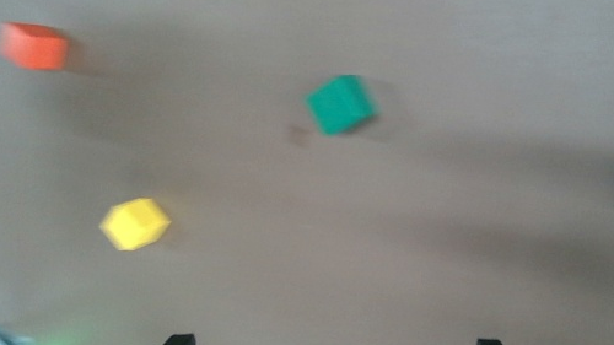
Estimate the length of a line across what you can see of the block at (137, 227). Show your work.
True span ≈ 7.0 cm
Edge pixels: (119, 205), (150, 243)
Apparent span = √((150 - 119)² + (243 - 205)²) = 49 px
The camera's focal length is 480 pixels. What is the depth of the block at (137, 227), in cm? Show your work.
Depth = focal length × true span / apparent span = 480 × 7.0 / 49 = 68.6 cm
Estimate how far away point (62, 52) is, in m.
0.709
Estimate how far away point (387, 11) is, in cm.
51.1
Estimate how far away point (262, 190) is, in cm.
62.5
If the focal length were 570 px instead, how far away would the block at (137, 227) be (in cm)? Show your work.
Depth = focal length × true span / apparent span = 570 × 7.0 / 49 = 81.4 cm
